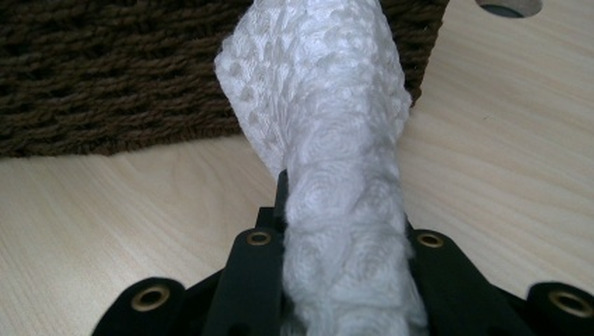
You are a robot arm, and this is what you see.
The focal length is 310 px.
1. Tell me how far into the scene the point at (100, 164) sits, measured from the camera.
Maybe 18.0 cm.
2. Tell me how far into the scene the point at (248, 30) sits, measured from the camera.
Maybe 10.7 cm.
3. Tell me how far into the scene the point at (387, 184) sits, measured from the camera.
Maybe 7.2 cm.
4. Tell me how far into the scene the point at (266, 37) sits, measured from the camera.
Maybe 10.1 cm.
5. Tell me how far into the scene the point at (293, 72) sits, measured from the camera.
Maybe 9.0 cm.
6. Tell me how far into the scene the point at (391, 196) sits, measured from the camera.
Maybe 7.1 cm.
